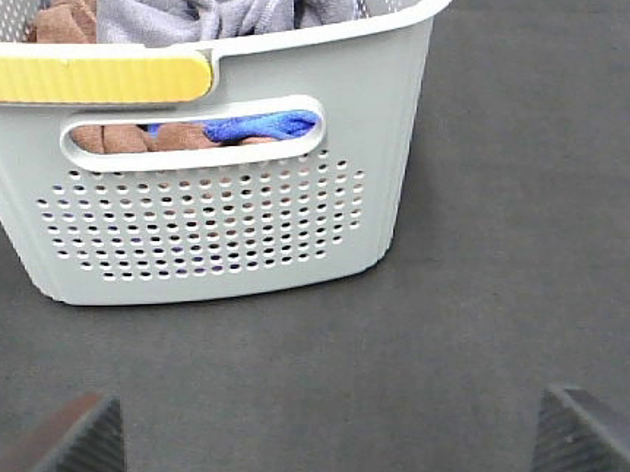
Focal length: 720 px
Operator: Side of the perforated grey basket at (215, 227) with respect to the end effector: left or right?
Robot: left
Operator: Would a 0.2 metres advance of the TCP along its approach vector fall short of the perforated grey basket at (215, 227)? (Y/N)
Robot: Y
